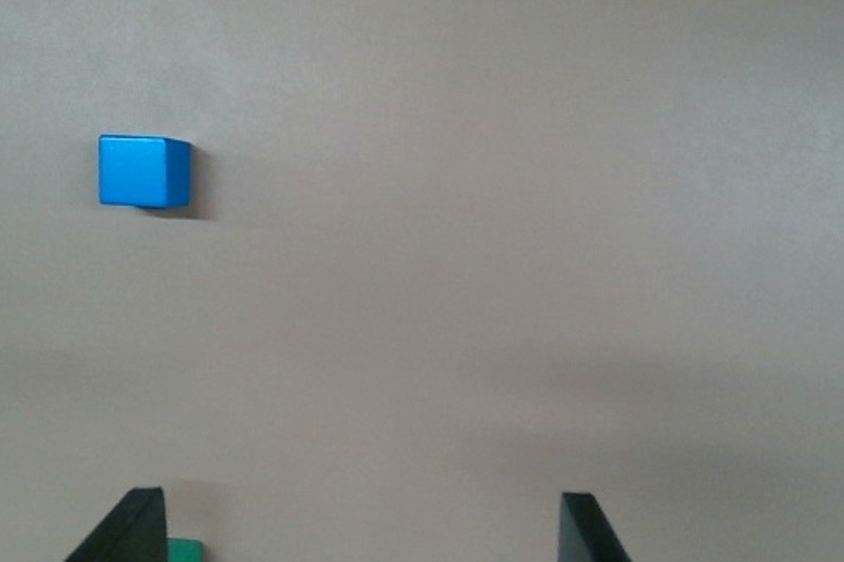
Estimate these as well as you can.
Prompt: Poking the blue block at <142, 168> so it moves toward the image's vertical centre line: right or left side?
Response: left

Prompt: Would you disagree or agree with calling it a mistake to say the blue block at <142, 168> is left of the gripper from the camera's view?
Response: disagree

